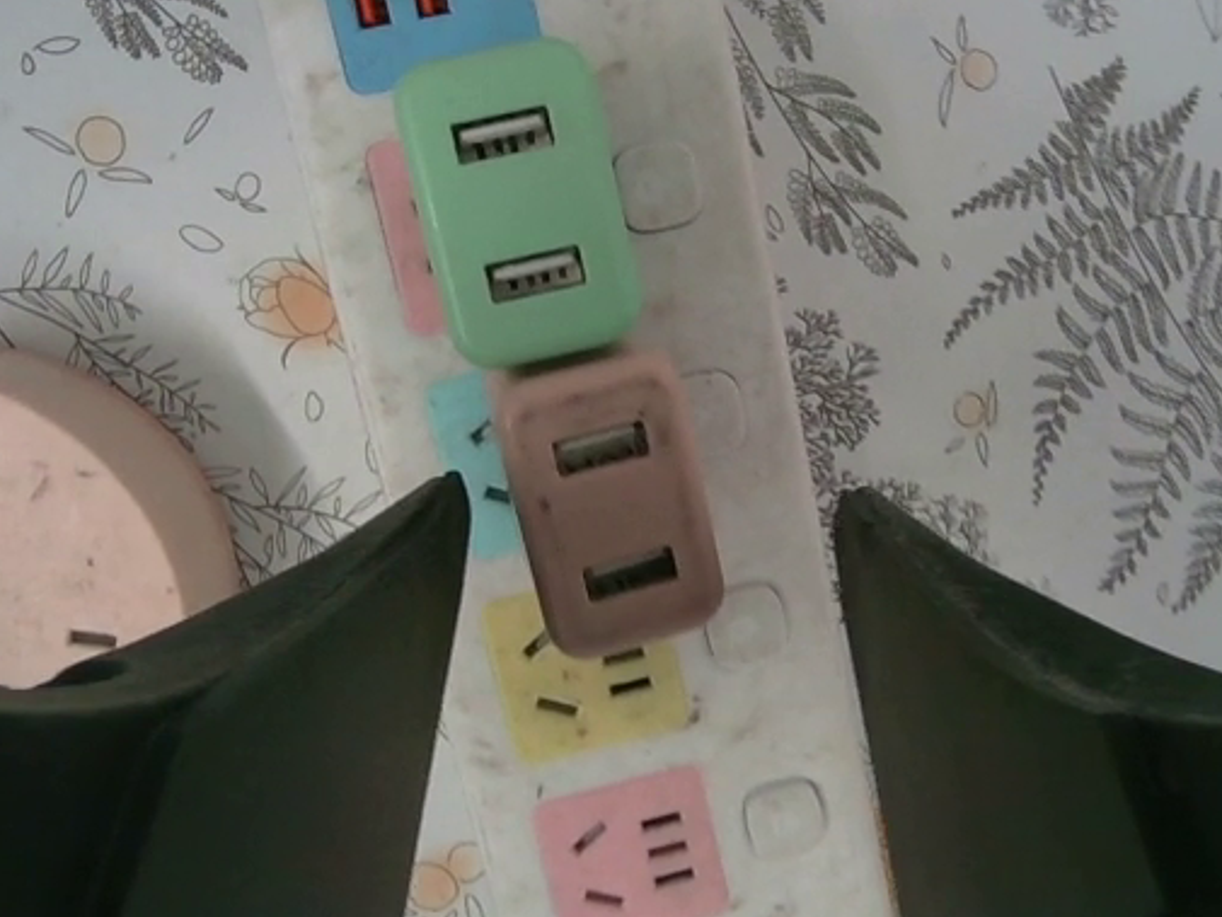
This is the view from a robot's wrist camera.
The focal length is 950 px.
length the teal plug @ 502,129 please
3.9cm.
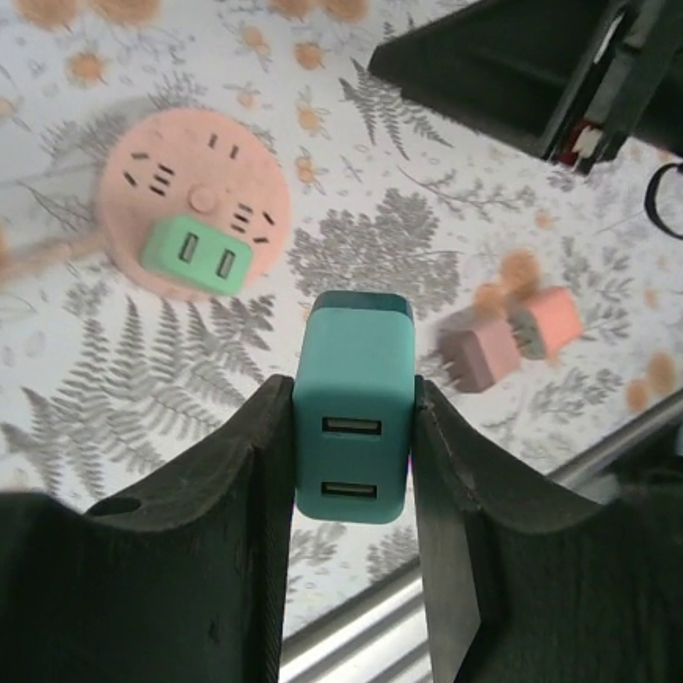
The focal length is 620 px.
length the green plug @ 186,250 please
4.5cm.
